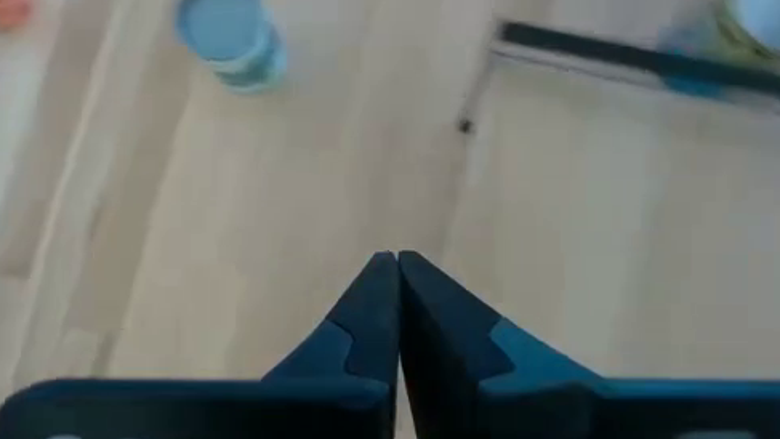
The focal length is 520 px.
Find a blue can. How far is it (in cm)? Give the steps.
Location: (226, 29)
Edges: (206, 63), (263, 6)
Apparent size = √((263 − 206)² + (63 − 6)²) = 81 px
True size ≈ 5.7 cm
Depth = focal length × true size ÷ apparent size = 520 × 5.7 ÷ 81 = 36.6 cm
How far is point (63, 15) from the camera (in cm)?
47.6
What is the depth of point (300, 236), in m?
0.426
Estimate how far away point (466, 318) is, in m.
0.074
